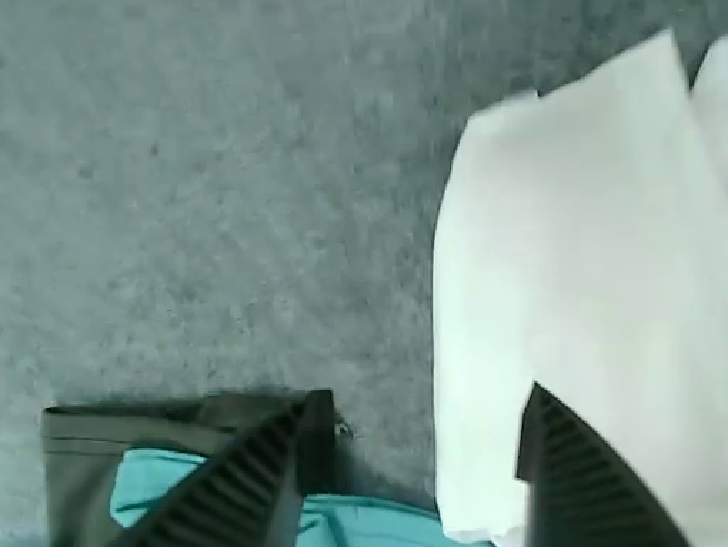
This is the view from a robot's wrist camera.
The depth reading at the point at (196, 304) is 260 mm.
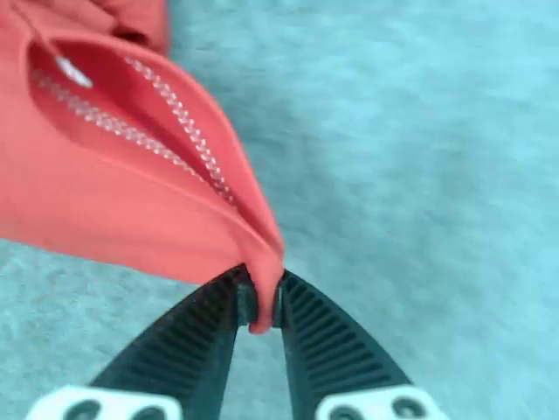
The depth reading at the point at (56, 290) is 199 mm.
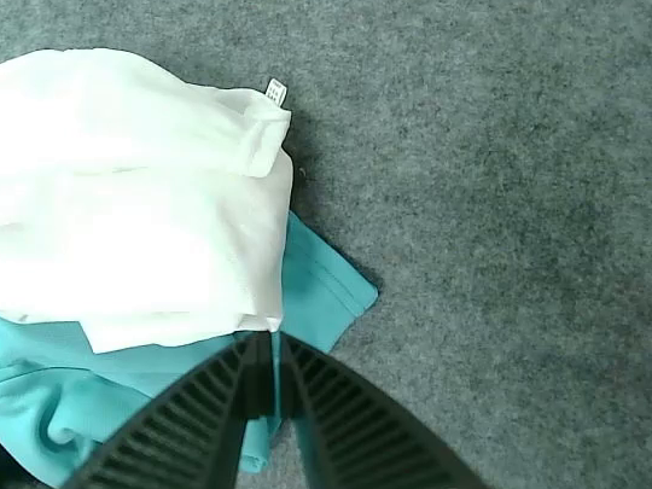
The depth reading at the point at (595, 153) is 274 mm.
